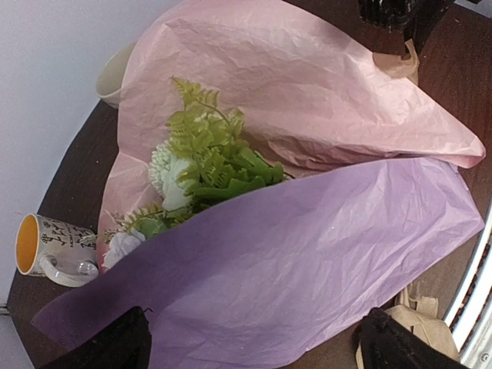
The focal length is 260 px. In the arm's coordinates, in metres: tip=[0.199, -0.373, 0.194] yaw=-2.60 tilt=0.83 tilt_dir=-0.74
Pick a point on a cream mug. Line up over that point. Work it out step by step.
Cream mug: at (55, 250)
Going straight down, the gripper lands at: (290, 307)
Offset right in the image ≈ -0.304 m
Offset up in the image ≈ 0.037 m
Image right, in the arm's axes = (cos(yaw), sin(yaw)) = (cos(-2.60), sin(-2.60)) = (-0.857, -0.516)
Image up, in the arm's axes = (-sin(yaw), cos(yaw)) = (0.516, -0.857)
Move = offset right × image right + offset up × image up = -0.304 × (-0.857, -0.516) + 0.037 × (0.516, -0.857) = (0.280, 0.125) m
Target = tip + move = (0.199, -0.373) + (0.280, 0.125) = (0.479, -0.248) m
Distance to move = √(0.280² + 0.125²) = 0.307 m
Lined up before the move (within 0.02 m)? 0.307 ≥ 0.02, so no
